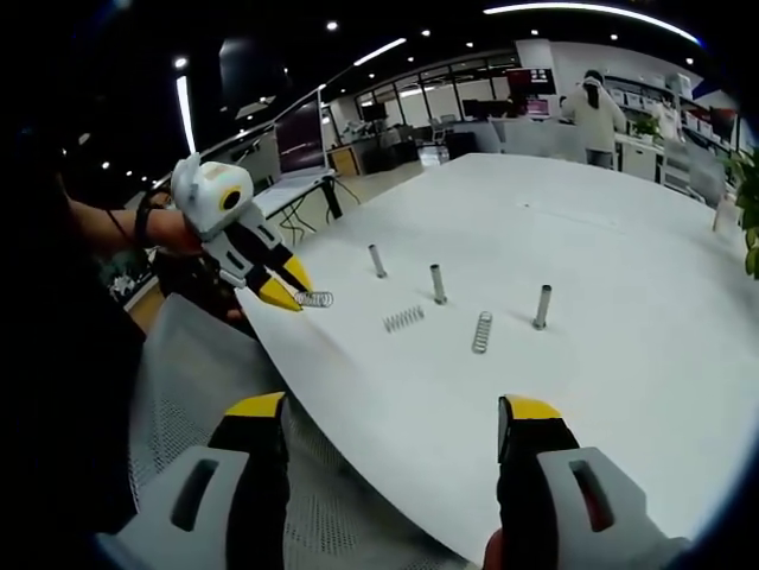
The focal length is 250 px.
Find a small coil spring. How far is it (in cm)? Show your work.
Position in the image: (407, 317)
Edges: (386, 326), (423, 310)
Apparent size = √((423 − 386)² + (326 − 310)²) = 40 px
Physical size ≈ 5.3 cm
Depth = focal length × physical size / apparent size = 250 × 5.3 / 40 = 33.1 cm
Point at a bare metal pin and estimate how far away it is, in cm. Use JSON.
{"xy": [539, 321], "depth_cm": 25.1}
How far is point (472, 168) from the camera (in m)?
0.848
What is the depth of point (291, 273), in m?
0.253
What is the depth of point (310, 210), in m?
3.539
